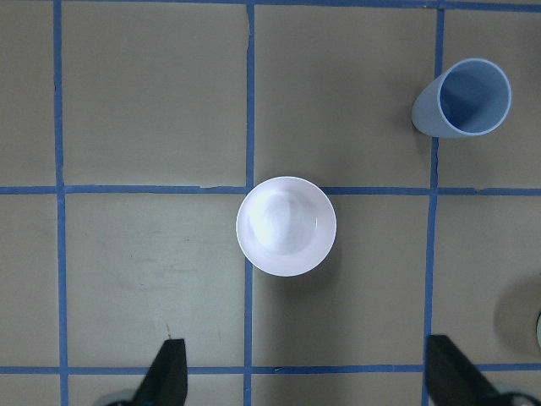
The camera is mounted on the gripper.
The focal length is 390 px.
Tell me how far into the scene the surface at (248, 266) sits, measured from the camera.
0.509 m

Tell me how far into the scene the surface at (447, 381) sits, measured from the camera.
0.127 m

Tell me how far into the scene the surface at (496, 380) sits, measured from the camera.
0.532 m

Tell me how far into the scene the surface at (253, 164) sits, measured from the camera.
0.501 m

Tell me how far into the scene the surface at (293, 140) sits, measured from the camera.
0.501 m

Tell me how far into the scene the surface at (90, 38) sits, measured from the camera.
0.484 m

